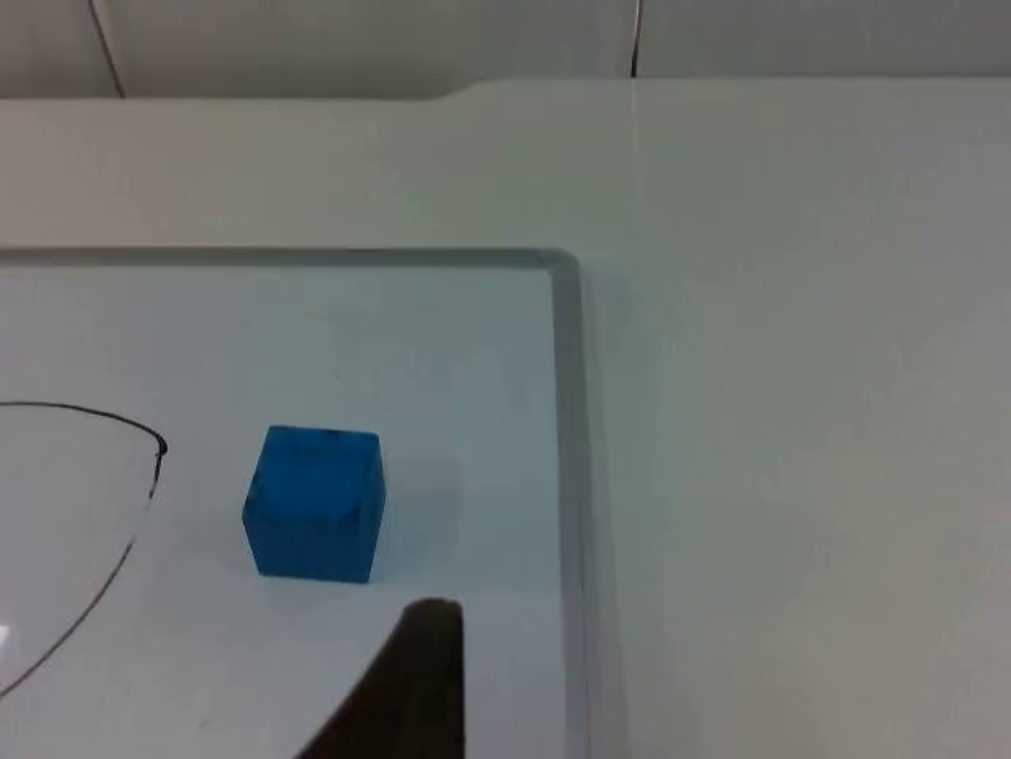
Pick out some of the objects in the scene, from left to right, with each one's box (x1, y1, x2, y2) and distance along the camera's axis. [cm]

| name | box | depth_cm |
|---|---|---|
| whiteboard | [0, 258, 580, 759] | 41.9 |
| blue cube | [243, 425, 385, 583] | 40.9 |

